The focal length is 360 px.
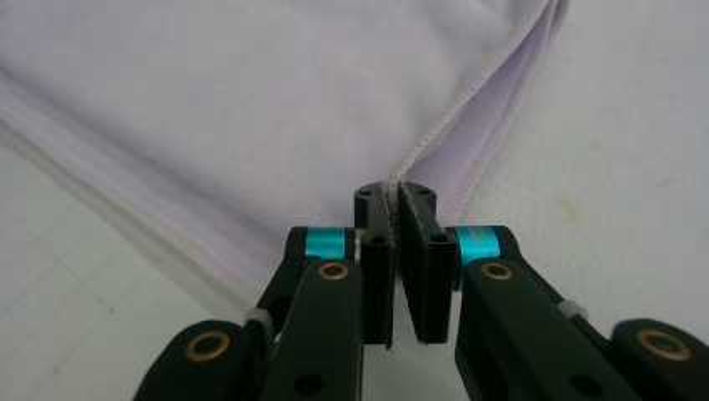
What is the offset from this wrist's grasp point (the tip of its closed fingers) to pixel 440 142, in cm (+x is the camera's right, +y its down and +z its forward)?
(2.6, -2.9, 3.3)

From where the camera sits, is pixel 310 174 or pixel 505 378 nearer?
pixel 505 378

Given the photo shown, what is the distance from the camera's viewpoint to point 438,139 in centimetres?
14.2

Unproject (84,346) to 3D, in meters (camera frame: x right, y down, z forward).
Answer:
(-0.098, 0.053, 0.131)

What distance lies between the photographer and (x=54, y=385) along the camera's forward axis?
0.408 ft

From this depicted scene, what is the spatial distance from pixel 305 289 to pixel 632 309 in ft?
0.353

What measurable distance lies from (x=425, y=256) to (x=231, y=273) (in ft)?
0.289

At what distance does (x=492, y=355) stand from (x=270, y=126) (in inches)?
5.47

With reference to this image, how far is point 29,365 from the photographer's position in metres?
0.130

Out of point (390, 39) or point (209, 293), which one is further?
point (390, 39)

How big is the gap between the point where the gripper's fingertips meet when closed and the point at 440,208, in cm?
2.6

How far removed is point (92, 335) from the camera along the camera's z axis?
13.2cm

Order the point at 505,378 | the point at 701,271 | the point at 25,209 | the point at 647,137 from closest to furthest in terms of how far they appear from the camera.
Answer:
the point at 505,378 < the point at 701,271 < the point at 647,137 < the point at 25,209

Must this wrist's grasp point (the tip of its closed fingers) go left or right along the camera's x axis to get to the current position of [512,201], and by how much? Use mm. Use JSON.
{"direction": "right", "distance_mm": 52}

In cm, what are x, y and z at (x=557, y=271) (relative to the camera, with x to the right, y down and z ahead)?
(6.8, 2.4, 12.1)

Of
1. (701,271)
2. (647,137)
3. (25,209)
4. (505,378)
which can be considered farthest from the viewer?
(25,209)

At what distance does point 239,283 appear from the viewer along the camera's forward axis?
131 mm

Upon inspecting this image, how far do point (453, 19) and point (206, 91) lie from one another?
131 mm

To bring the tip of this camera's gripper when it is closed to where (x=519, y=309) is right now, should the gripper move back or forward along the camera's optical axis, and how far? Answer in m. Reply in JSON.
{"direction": "back", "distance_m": 0.053}

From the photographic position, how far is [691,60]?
0.164m

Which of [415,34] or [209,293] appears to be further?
[415,34]

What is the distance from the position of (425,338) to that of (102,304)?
0.417 ft

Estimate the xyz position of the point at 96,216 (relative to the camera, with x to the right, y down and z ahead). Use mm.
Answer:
(-117, 7, 164)

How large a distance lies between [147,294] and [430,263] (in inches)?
4.56

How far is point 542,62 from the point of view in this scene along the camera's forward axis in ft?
0.580

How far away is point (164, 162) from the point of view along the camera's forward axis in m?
0.163

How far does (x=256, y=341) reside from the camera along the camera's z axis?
0.059 metres
